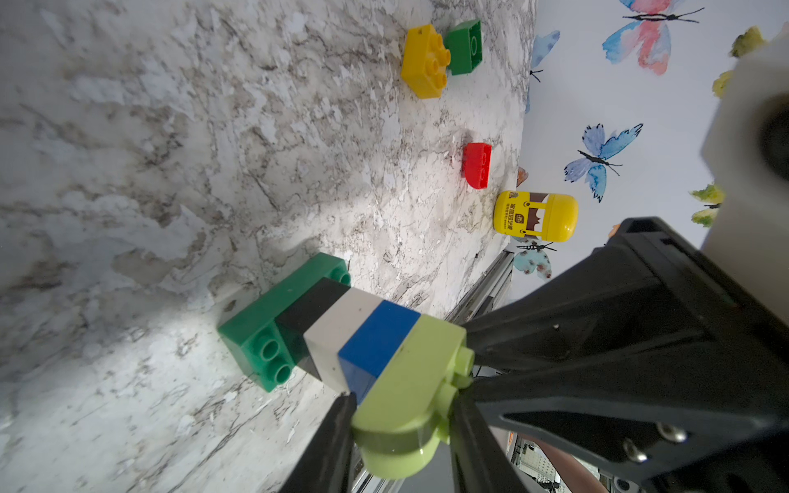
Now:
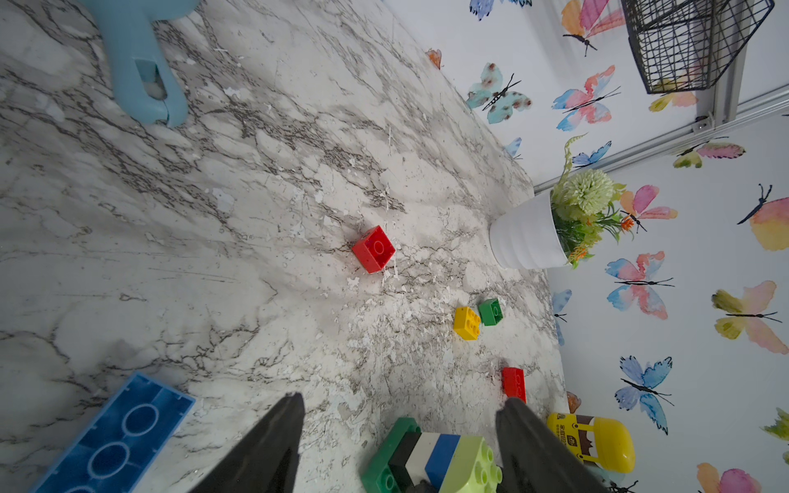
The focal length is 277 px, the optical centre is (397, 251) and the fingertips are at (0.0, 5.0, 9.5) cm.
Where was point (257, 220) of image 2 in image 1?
out of view
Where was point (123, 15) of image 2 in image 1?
out of view
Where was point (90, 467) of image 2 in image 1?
out of view
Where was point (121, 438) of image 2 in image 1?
out of view
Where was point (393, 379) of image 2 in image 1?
[275, 180]
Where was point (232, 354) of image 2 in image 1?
out of view
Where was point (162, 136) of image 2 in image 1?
out of view
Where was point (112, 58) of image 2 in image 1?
out of view
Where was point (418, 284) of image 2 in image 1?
out of view
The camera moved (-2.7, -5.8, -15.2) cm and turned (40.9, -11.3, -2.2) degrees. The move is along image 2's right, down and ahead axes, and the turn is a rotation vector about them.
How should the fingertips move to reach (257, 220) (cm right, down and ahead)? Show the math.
Match in image 1: out of view, so can't triangulate
Depth ~ 21.8 cm
Right of the camera ~ -11.1 cm
Down from the camera ~ -2.2 cm
From the fingertips = (right, down, depth) - fingertips = (-11.1, -2.2, 21.8) - (0.0, 5.0, 9.5) = (-11.1, -7.2, 12.3) cm
Between the fingers? no
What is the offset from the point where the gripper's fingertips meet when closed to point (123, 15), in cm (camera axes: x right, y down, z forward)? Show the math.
Match in image 1: out of view, so can't triangulate
Depth ~ 17.3 cm
Right of the camera ~ -17.1 cm
Down from the camera ~ -13.8 cm
From the fingertips = (right, down, depth) - fingertips = (-17.1, -13.8, 17.3) - (0.0, 5.0, 9.5) = (-17.1, -18.8, 7.8) cm
Between the fingers? no
